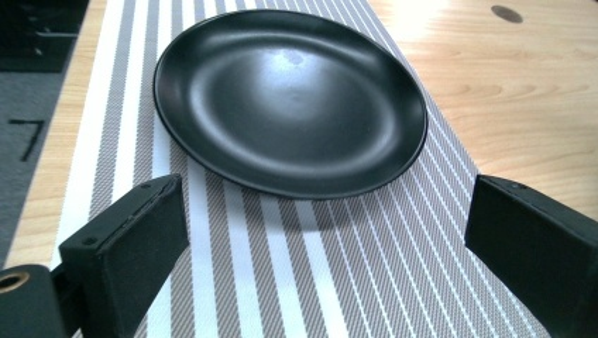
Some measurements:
depth reading for the spot at (570, 254) = 2.4 in
range to the spot at (361, 257) = 7.7 in
the spot at (358, 16) distance from viewpoint = 14.6 in
larger camera distance the spot at (40, 257) or the spot at (299, 55) = The spot at (299, 55)
more remote of the spot at (512, 257) and the spot at (192, 230) = The spot at (192, 230)
the spot at (512, 257) distance from the spot at (358, 16) = 14.3 in
